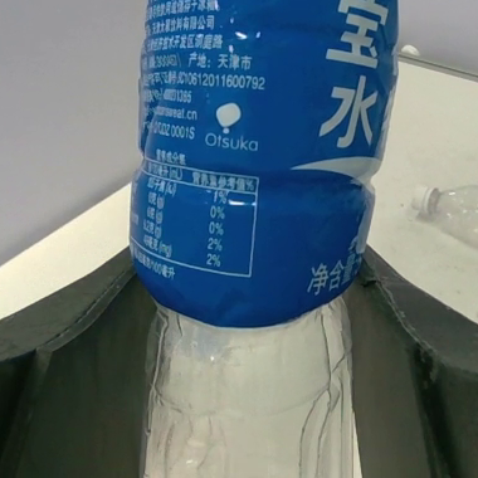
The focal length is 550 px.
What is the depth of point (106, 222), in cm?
77.1
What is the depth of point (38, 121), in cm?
71.2
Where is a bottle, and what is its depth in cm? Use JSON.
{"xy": [268, 53], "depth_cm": 8.7}
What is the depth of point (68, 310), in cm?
9.1
